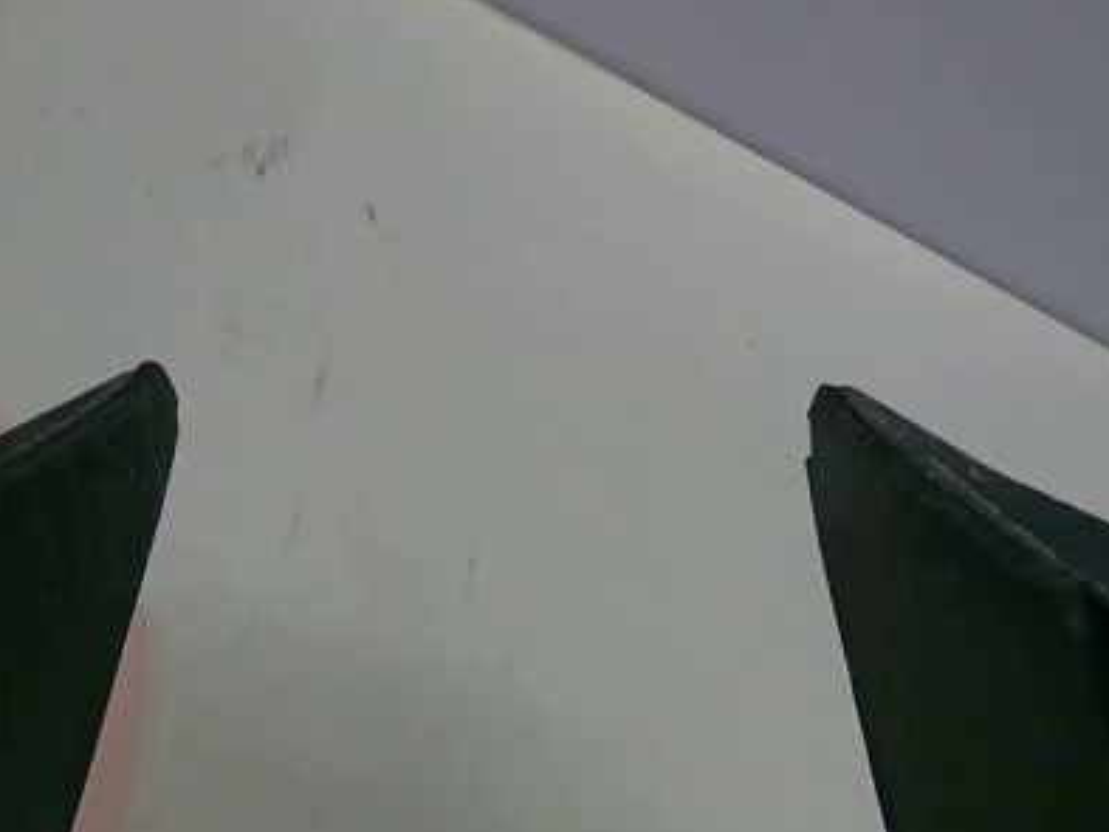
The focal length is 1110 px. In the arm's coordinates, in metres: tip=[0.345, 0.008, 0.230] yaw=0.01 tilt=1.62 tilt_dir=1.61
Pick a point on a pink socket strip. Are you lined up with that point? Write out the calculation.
Pink socket strip: at (114, 779)
Spot straight below the gripper: (113, 825)
Gap right in the picture ≈ -0.003 m
Gap up in the picture ≈ 0.011 m
Picture right, in the arm's axes = (cos(yaw), sin(yaw)) = (cos(0.01), sin(0.01)) = (1.000, 0.010)
Picture up, in the arm's axes = (-sin(yaw), cos(yaw)) = (-0.010, 1.000)
Move = gap right × picture right + gap up × picture up = -0.003 × (1.000, 0.010) + 0.011 × (-0.010, 1.000) = (-0.003, 0.011) m
Goal = tip + move = (0.345, 0.008) + (-0.003, 0.011) = (0.342, 0.019) m
Distance to move = √((-0.003)² + 0.011²) = 0.011 m
Lined up (within 0.02 m)? 0.011 < 0.02, so yes
